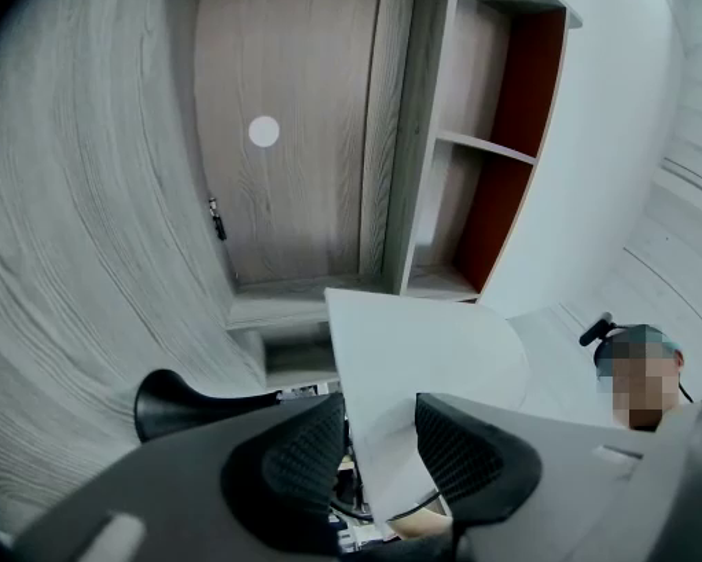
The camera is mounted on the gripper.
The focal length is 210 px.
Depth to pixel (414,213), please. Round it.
It's 29 centimeters away.

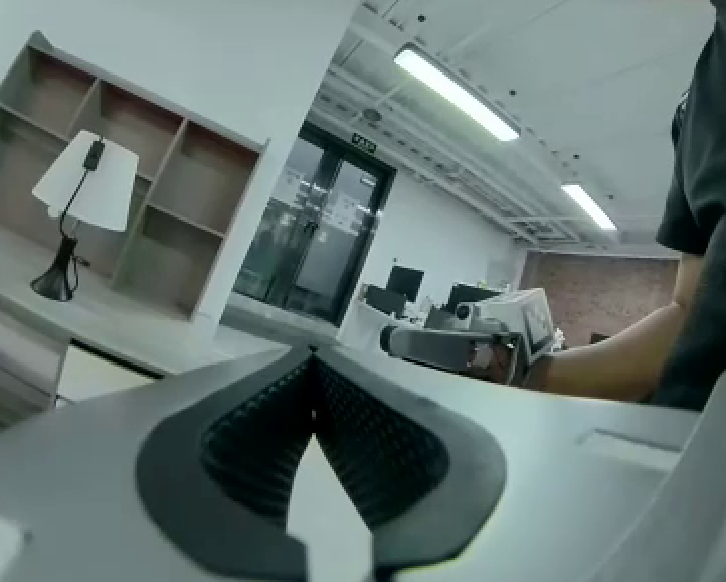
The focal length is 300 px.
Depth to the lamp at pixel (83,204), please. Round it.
It's 40 centimeters away.

